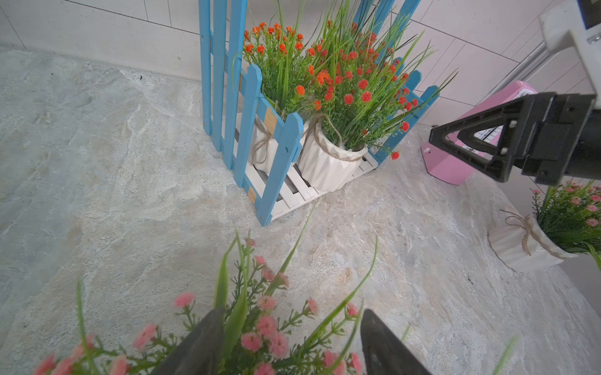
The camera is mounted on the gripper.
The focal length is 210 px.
**How far away does the spot at (62, 201) sit from the point where this was shot?
1. 13cm
2. 7cm
3. 25cm**
3

**How far away does the spot at (202, 184) sit from the point where this was shot?
1. 31cm
2. 22cm**
1

**How far away does the spot at (115, 219) sit from the point where this was shot?
1. 15cm
2. 25cm
3. 41cm**
2

**How far away does the spot at (160, 92) sit from the point where this was shot?
1. 39cm
2. 25cm**
1

